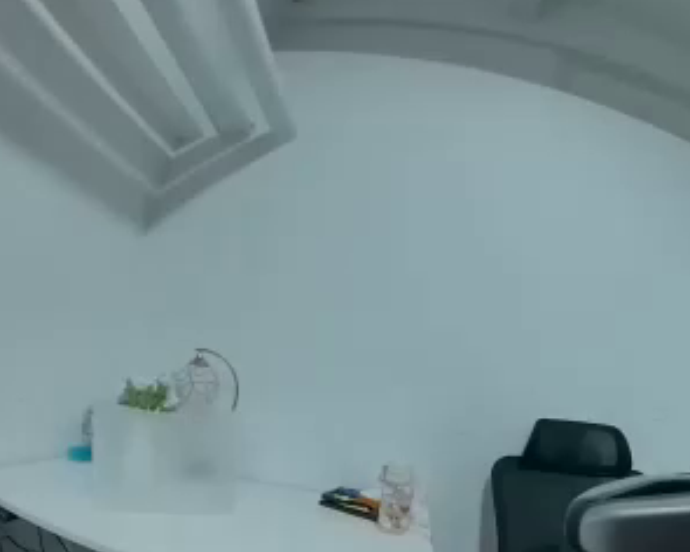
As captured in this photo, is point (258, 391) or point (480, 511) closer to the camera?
point (480, 511)

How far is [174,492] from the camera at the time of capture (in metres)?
0.833

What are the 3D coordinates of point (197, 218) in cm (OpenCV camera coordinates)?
(-55.3, -22.6, 141.9)

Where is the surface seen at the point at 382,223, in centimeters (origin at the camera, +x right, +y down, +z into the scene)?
(12.4, -18.3, 126.4)

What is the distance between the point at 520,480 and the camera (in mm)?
830

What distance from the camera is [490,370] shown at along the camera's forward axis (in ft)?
3.386

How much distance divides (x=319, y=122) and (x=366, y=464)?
1.269 m

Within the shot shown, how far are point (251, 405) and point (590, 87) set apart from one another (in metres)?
1.932

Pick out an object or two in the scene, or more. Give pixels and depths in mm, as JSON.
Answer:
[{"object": "pale basket", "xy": [157, 447], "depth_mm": 908}]

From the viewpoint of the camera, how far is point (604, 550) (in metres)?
0.087

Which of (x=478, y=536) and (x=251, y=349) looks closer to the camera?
(x=478, y=536)

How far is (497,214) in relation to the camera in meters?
1.206

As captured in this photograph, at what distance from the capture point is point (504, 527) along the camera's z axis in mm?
751

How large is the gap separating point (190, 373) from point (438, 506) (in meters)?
0.862

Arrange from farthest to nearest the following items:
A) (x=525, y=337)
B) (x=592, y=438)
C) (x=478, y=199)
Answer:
1. (x=478, y=199)
2. (x=525, y=337)
3. (x=592, y=438)

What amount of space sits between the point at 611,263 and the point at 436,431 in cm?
89.7

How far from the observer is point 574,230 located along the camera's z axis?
1.139 metres

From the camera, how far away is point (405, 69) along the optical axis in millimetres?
1495
